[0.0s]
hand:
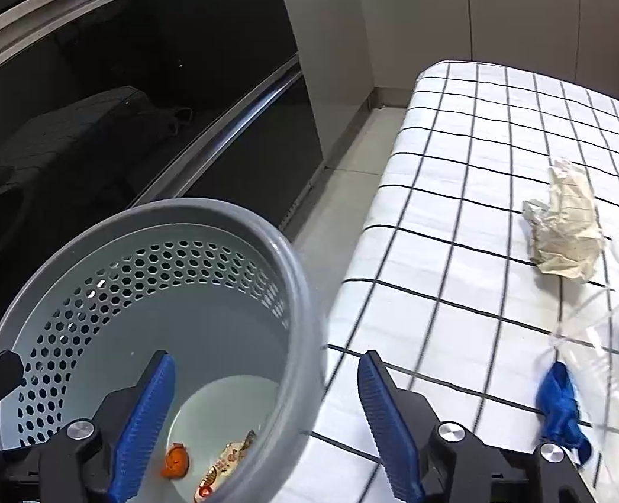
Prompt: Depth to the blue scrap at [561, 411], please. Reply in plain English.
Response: From where the picture was taken, the blue scrap at [561, 411] is about 12.3 centimeters away.

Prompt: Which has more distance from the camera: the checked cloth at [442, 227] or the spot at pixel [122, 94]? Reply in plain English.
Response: From the camera's viewpoint, the farther of the spot at pixel [122, 94] and the checked cloth at [442, 227] is the spot at pixel [122, 94].

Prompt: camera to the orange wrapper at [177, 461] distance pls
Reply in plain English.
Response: The orange wrapper at [177, 461] appears at a camera distance of 35.3 centimeters.

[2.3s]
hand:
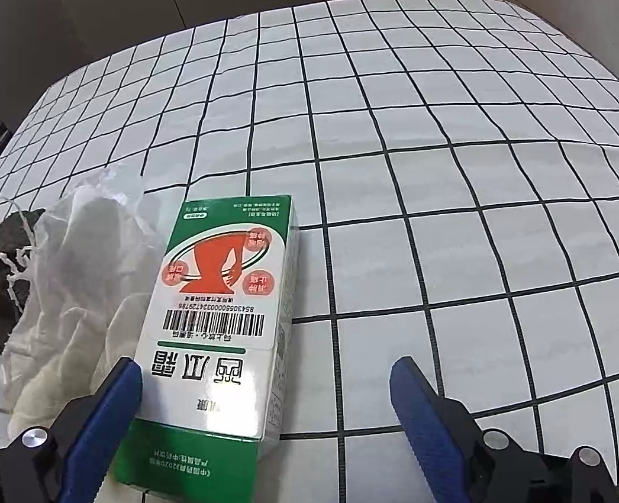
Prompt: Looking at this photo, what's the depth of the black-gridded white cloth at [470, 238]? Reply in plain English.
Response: From the lens, the black-gridded white cloth at [470, 238] is about 15.8 centimeters away.

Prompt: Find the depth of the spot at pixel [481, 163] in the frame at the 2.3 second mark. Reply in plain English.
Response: From where the picture was taken, the spot at pixel [481, 163] in the frame at the 2.3 second mark is about 18.4 centimeters away.

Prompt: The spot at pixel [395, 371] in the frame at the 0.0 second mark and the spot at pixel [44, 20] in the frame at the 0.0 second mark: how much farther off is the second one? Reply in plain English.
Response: Along the optical axis, the spot at pixel [44, 20] in the frame at the 0.0 second mark is offset behind the spot at pixel [395, 371] in the frame at the 0.0 second mark by 7.3 centimeters.

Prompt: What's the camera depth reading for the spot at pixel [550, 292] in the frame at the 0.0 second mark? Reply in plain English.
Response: The spot at pixel [550, 292] in the frame at the 0.0 second mark sits 18.6 centimeters from the camera.

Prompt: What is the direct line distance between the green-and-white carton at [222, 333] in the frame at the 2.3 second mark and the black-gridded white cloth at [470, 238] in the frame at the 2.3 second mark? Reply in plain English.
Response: A string stretched from the green-and-white carton at [222, 333] in the frame at the 2.3 second mark to the black-gridded white cloth at [470, 238] in the frame at the 2.3 second mark would measure 11.7 centimeters.

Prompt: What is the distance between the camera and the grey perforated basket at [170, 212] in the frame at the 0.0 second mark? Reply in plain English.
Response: The image puts the grey perforated basket at [170, 212] in the frame at the 0.0 second mark at a depth of 27.3 centimeters.

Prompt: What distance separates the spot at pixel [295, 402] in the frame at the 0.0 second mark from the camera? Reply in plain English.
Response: The estimated depth of the spot at pixel [295, 402] in the frame at the 0.0 second mark from the camera is 15.2 centimeters.

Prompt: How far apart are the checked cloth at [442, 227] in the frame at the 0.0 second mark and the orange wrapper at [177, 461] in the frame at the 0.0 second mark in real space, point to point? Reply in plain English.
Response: The 3D distance between the checked cloth at [442, 227] in the frame at the 0.0 second mark and the orange wrapper at [177, 461] in the frame at the 0.0 second mark comes to 37.3 centimeters.

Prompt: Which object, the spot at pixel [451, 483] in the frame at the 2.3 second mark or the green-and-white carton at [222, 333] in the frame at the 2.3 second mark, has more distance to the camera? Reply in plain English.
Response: Out of the spot at pixel [451, 483] in the frame at the 2.3 second mark and the green-and-white carton at [222, 333] in the frame at the 2.3 second mark, the one further from the camera is the green-and-white carton at [222, 333] in the frame at the 2.3 second mark.

